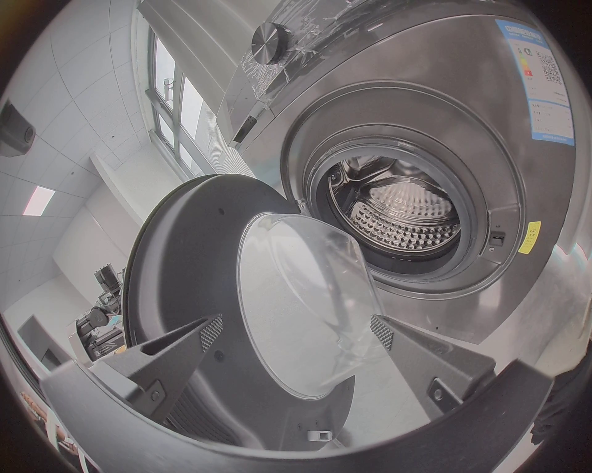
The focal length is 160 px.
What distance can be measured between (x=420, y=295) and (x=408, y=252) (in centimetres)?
11.3

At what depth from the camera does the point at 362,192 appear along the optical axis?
60.4 centimetres

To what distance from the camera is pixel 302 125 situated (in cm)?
21.0

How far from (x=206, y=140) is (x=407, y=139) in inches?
92.83

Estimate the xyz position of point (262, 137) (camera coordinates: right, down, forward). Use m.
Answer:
(-0.066, -0.195, 0.282)

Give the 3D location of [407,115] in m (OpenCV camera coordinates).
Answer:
(0.115, -0.125, 0.119)

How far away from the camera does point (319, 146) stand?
9.05 inches

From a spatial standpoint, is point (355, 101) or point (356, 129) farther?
point (356, 129)

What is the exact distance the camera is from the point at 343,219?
426 millimetres

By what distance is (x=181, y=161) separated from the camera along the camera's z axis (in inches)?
111.54

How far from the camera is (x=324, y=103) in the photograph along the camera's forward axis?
0.537ft

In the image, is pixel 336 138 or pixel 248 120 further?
pixel 248 120

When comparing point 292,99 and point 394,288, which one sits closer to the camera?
point 292,99

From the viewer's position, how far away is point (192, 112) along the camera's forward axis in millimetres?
1449

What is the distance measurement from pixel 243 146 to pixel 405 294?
1.819 ft

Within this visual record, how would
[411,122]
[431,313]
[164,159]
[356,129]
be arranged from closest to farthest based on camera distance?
[411,122], [356,129], [431,313], [164,159]

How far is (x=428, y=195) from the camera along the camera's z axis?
404 millimetres

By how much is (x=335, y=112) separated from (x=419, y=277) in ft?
1.108

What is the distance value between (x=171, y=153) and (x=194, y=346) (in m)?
4.265

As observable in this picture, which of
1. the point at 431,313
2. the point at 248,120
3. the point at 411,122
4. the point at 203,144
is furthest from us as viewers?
the point at 203,144

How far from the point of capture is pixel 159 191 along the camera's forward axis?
8.933ft

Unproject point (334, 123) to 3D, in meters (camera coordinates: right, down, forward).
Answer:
(0.050, -0.150, 0.183)

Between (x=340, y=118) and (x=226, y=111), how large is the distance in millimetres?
266
